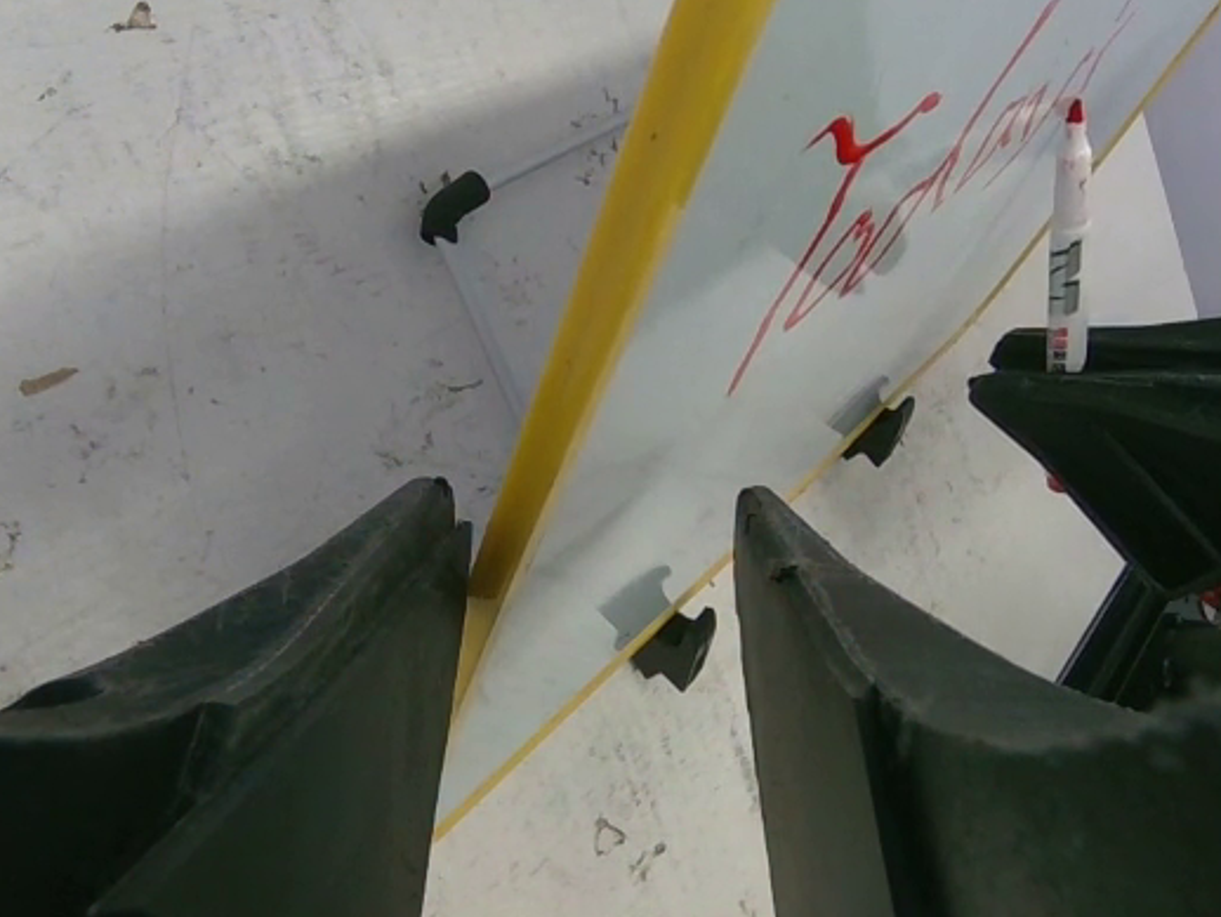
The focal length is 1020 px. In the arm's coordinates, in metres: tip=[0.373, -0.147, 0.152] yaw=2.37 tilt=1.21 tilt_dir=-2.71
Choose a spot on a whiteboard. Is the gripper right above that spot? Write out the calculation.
Whiteboard: pixel (948, 3)
Going straight down, the gripper lands at: (587, 503)
Offset right in the image ≈ 0.013 m
Offset up in the image ≈ 0.063 m
Image right, in the arm's axes = (cos(yaw), sin(yaw)) = (cos(2.37), sin(2.37)) = (-0.717, 0.697)
Image up, in the arm's axes = (-sin(yaw), cos(yaw)) = (-0.697, -0.717)
Move = offset right × image right + offset up × image up = 0.013 × (-0.717, 0.697) + 0.063 × (-0.697, -0.717) = (-0.053, -0.036) m
Goal = tip + move = (0.373, -0.147) + (-0.053, -0.036) = (0.320, -0.183) m
Distance to move = √((-0.053)² + (-0.036)²) = 0.064 m
Lined up (within 0.02 m)? 0.064 ≥ 0.02, so no
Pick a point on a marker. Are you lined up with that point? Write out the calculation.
Marker: pixel (1073, 357)
Going straight down, the gripper lands at: (587, 503)
Offset right in the image ≈ 0.183 m
Offset up in the image ≈ 0.050 m
Image right, in the arm's axes = (cos(yaw), sin(yaw)) = (cos(2.37), sin(2.37)) = (-0.717, 0.697)
Image up, in the arm's axes = (-sin(yaw), cos(yaw)) = (-0.697, -0.717)
Move = offset right × image right + offset up × image up = 0.183 × (-0.717, 0.697) + 0.050 × (-0.697, -0.717) = (-0.166, 0.092) m
Goal = tip + move = (0.373, -0.147) + (-0.166, 0.092) = (0.207, -0.055) m
Distance to move = √((-0.166)² + 0.092²) = 0.190 m
Lined up (within 0.02 m)? 0.190 ≥ 0.02, so no
